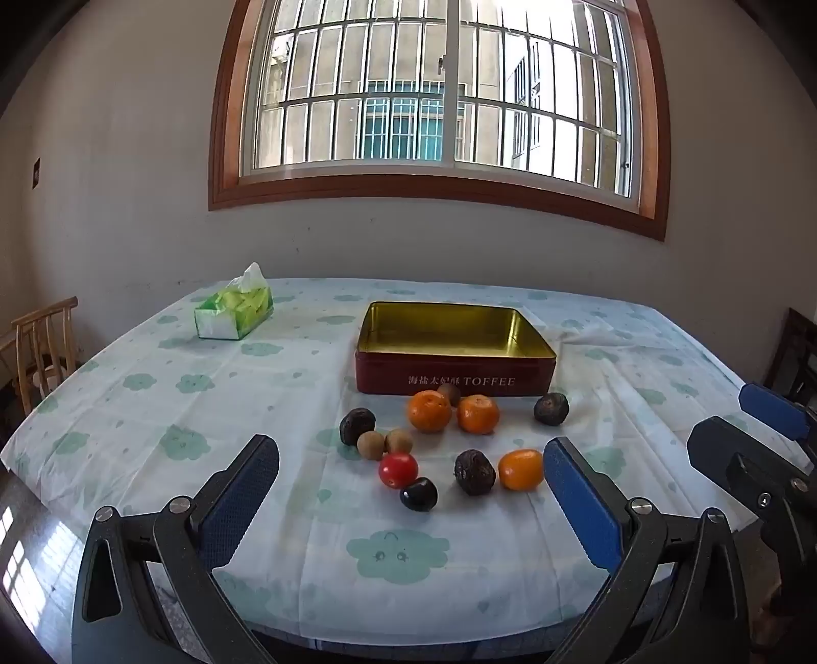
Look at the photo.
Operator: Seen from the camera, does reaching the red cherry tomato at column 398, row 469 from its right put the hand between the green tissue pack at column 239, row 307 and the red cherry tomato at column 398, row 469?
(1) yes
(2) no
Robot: 2
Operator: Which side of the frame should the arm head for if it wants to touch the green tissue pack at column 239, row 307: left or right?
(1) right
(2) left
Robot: 2
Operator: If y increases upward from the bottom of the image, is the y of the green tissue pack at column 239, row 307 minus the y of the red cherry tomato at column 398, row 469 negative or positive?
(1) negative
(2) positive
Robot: 2
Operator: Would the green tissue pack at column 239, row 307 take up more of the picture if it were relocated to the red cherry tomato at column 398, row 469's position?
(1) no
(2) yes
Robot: 2
